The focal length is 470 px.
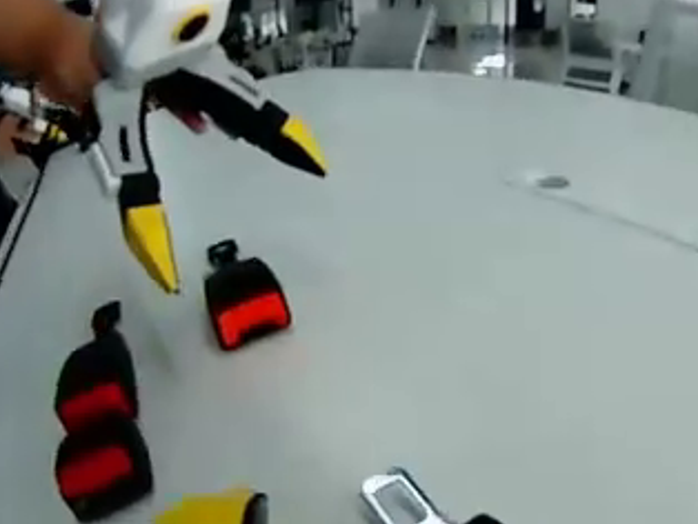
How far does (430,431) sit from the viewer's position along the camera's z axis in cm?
20.8

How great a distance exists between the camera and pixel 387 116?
0.80m

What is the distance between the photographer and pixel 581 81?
2.63 metres

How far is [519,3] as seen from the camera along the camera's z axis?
5.15 metres

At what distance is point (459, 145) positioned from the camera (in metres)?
0.60

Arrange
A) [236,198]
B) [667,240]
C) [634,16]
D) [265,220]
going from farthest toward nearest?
[634,16] > [236,198] > [265,220] > [667,240]

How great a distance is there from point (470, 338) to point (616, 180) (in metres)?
0.31

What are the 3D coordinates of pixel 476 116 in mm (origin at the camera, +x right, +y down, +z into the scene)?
(205, -249, 746)

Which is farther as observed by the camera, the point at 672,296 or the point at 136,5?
the point at 672,296

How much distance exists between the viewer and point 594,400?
0.20m

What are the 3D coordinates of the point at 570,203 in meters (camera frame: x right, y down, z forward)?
(0.204, -0.058, 0.403)

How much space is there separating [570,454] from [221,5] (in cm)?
30.2

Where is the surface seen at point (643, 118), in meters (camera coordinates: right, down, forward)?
(0.510, -0.273, 0.697)

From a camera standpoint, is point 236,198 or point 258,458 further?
point 236,198

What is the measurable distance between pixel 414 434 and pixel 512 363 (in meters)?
0.07

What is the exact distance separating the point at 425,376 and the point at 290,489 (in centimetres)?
9.4

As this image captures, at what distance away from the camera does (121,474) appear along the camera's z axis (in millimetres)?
189

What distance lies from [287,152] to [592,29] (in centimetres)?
303.0

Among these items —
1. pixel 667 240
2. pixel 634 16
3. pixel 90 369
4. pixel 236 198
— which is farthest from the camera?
pixel 634 16

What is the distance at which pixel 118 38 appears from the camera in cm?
22.0

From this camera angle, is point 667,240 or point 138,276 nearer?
point 667,240

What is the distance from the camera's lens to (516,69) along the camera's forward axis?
4906 mm

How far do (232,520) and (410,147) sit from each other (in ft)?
1.88
